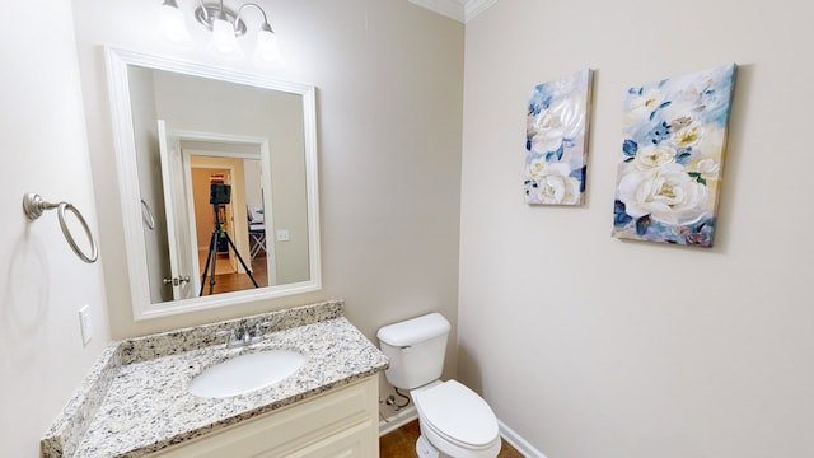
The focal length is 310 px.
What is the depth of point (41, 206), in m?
0.728
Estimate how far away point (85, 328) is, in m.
0.945
